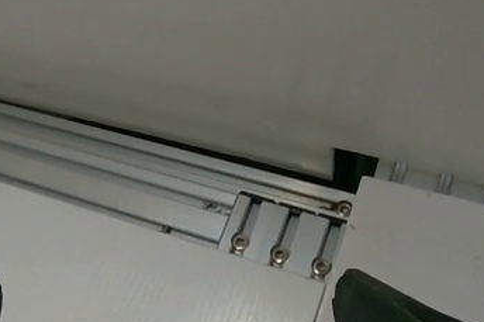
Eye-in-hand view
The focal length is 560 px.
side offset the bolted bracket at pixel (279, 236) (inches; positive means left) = -3.1
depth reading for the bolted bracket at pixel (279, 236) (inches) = 15.3
